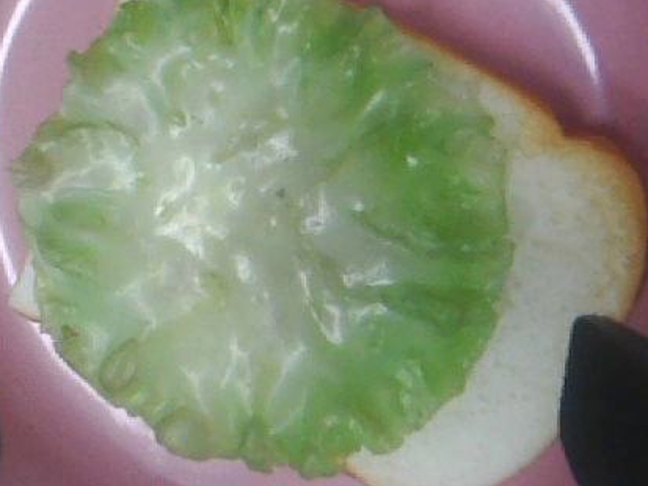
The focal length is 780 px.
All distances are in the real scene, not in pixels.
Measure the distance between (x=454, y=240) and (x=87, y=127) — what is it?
0.083m

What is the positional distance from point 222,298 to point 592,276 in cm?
7.8

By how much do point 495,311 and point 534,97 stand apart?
0.147ft

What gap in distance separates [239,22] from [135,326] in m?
0.073

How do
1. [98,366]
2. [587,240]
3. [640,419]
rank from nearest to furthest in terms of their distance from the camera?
[640,419]
[587,240]
[98,366]

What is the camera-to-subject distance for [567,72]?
0.173m

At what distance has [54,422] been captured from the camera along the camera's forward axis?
21.9cm

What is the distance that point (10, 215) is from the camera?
0.708 ft

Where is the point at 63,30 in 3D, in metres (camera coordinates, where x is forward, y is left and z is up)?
(0.197, 0.068, 0.055)

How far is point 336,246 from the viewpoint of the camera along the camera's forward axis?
0.556 ft

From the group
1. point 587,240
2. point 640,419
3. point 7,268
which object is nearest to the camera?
point 640,419

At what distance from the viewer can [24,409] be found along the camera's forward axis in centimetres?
21.9

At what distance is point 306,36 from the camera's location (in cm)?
16.3

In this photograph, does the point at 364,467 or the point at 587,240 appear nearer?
the point at 587,240

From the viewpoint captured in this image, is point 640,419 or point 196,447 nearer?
point 640,419

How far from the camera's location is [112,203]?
0.576 feet

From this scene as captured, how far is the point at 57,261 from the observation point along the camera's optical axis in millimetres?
182

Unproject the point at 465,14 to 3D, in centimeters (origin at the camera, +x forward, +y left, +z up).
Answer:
(17.6, -3.2, 5.1)

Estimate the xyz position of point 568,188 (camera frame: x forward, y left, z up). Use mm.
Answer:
(162, -49, 11)

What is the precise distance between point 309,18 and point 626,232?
3.05 inches

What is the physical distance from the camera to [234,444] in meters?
0.185

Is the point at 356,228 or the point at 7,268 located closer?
the point at 356,228

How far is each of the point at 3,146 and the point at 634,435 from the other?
17.3 centimetres
